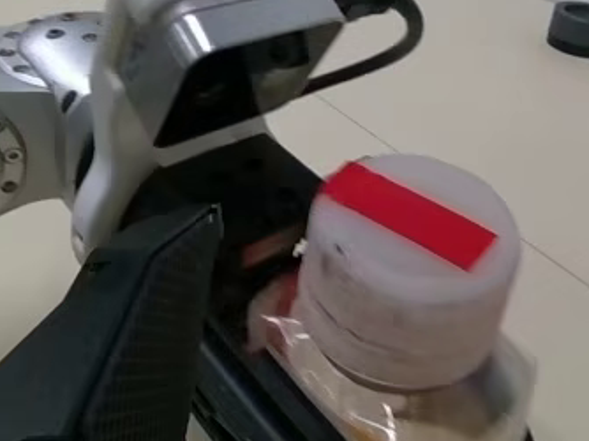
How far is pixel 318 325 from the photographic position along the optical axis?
0.135 meters

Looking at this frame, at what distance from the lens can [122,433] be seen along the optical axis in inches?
2.70

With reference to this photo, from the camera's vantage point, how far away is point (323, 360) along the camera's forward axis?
137 mm

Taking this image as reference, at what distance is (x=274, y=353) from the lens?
0.146 m

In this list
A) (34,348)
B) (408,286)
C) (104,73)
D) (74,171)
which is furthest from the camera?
(74,171)

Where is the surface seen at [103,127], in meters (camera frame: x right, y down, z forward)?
(-0.048, -0.024, 0.179)

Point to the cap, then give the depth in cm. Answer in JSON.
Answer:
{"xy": [408, 242], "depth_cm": 12.3}

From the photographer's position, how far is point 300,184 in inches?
7.58

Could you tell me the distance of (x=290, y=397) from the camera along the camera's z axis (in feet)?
0.454

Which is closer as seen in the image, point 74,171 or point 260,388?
point 260,388

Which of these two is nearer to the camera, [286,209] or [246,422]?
[246,422]

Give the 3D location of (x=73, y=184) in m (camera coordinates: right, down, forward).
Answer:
(-0.071, -0.012, 0.230)

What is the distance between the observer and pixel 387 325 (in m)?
0.121

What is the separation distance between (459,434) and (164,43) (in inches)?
3.76

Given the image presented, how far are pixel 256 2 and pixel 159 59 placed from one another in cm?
2.3

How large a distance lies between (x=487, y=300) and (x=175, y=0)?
8.3 centimetres

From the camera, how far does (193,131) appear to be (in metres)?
0.174
